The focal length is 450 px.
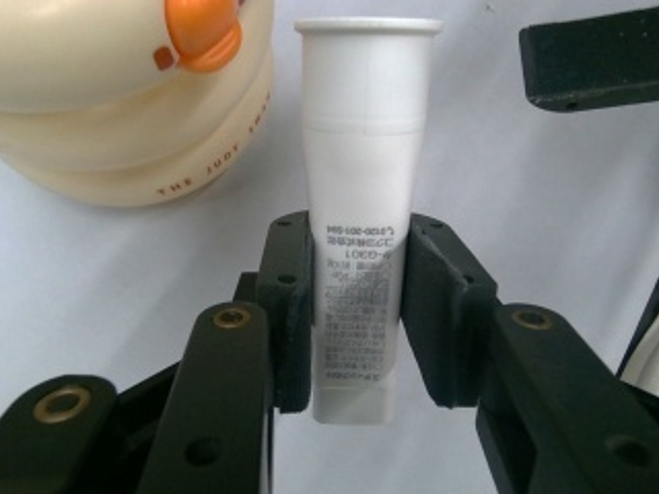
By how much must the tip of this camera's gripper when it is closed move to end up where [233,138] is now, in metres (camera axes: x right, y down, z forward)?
(-0.041, -0.042, 0.033)

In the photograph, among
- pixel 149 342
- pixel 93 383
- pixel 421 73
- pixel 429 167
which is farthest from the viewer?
pixel 429 167

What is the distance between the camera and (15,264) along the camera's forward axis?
0.153 metres

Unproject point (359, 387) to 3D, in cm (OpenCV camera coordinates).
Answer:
(0.7, 3.3, 10.5)

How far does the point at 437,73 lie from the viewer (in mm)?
192

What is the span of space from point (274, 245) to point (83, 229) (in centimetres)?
10.0

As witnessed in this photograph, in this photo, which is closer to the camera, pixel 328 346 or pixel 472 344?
pixel 472 344

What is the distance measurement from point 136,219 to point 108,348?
47mm

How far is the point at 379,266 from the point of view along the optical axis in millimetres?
96

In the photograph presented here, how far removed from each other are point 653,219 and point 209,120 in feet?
0.614

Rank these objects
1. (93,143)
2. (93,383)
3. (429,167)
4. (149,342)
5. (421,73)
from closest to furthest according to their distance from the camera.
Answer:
(93,383)
(421,73)
(93,143)
(149,342)
(429,167)

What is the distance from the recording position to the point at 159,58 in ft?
0.287

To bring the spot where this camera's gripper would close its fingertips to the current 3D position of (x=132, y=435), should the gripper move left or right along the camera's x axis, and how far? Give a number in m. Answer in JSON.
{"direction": "left", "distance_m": 0.038}

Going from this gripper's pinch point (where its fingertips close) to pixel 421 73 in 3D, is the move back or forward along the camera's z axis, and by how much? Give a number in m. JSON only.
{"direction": "back", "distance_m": 0.031}

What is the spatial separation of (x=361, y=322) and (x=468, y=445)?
0.092 meters

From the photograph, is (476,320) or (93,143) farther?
(93,143)

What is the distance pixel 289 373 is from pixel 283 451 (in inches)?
3.28

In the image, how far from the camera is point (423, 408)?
0.528 ft

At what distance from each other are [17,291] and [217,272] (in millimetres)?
68

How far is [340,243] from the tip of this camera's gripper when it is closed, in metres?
0.021

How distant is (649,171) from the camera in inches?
7.73

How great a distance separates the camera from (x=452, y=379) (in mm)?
84

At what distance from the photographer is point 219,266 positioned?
6.37 inches

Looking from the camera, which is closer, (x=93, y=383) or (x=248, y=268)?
(x=93, y=383)

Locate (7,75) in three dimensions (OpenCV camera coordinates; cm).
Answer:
(-5.9, -3.2, 8.0)

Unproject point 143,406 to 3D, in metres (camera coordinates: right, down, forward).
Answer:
(-0.028, 0.024, 0.066)

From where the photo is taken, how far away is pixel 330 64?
0.080m
